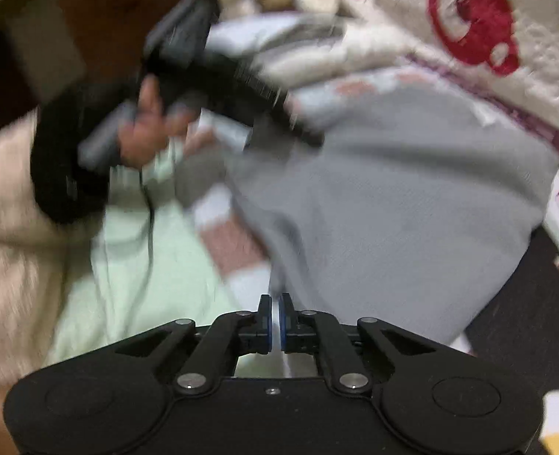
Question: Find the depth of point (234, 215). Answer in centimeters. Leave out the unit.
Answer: 25.4

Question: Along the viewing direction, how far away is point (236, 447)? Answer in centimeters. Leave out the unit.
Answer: 3.6

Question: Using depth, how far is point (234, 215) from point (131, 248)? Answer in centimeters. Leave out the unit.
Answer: 10.4

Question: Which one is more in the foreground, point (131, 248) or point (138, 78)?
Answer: point (138, 78)

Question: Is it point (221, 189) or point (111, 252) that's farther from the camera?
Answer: point (221, 189)

